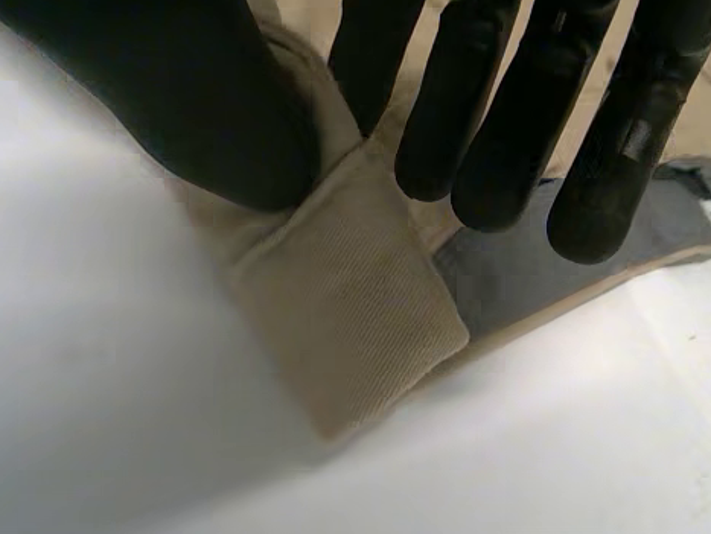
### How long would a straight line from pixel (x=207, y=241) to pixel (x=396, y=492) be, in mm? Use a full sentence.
The distance separating pixel (x=207, y=241) and pixel (x=396, y=492) is roughly 72 millimeters.

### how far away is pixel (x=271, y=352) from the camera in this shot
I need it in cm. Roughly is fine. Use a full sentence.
Looking through the camera, pixel (x=271, y=352) is about 14 centimeters away.

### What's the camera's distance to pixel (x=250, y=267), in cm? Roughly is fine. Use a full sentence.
Relative to the camera, pixel (x=250, y=267) sits at a depth of 14 centimeters.

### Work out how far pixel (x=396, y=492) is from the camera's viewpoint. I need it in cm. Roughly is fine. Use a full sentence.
Pixel (x=396, y=492) appears at a camera distance of 14 centimeters.

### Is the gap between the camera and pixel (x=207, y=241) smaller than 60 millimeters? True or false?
false

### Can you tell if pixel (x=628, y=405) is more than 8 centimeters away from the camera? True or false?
true

